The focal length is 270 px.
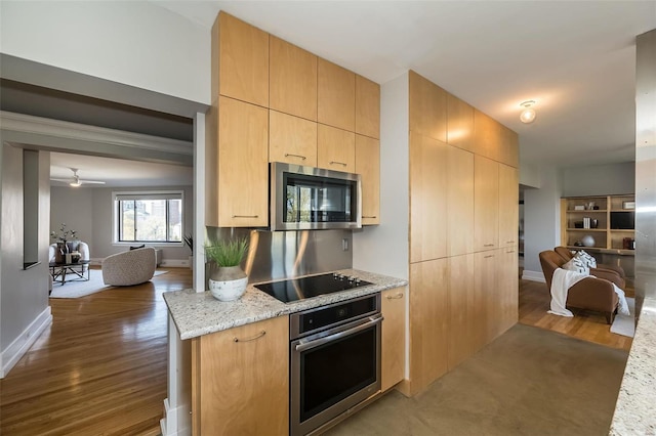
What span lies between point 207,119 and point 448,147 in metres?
2.05

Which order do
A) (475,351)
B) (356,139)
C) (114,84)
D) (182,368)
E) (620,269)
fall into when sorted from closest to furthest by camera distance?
(114,84), (182,368), (356,139), (475,351), (620,269)

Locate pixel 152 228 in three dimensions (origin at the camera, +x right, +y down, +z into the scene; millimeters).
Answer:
(-5380, 329, 8391)

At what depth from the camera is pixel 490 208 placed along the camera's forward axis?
3059 mm

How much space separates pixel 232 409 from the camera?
1.37 meters

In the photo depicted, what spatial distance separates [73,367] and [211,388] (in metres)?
2.42

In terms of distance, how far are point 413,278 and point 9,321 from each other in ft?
13.0

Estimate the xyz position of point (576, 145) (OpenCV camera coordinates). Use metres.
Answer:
(3.99, -1.16, 4.40)

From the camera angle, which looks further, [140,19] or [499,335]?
[499,335]

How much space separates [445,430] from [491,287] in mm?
1751

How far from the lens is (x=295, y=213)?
1.86 metres

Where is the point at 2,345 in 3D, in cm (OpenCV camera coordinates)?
(-310, 122, 261)

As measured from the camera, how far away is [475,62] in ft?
6.84

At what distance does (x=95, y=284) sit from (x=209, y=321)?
636cm

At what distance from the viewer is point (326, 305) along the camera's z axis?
171 cm

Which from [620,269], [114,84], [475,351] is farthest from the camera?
[620,269]

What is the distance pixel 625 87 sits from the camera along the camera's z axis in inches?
95.6

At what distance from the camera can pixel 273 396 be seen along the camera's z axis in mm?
1498

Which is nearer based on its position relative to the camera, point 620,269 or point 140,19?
point 140,19

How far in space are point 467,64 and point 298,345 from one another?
2.35 m

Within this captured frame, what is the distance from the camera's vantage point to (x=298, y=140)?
1923 mm

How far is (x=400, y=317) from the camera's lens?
2.17 meters

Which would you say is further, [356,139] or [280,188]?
[356,139]
